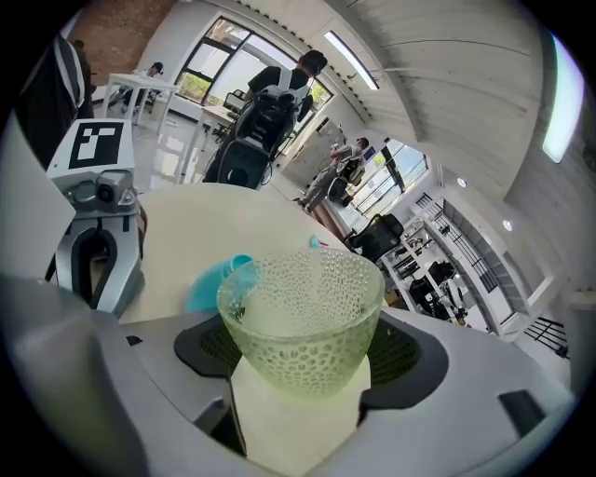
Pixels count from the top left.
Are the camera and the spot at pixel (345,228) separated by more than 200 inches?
No
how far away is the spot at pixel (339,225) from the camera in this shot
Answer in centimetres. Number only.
305.5
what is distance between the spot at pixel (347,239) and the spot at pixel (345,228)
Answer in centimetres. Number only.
142.7
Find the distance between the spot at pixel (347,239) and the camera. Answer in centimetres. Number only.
174.5
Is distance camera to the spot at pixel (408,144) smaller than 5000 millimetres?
Yes
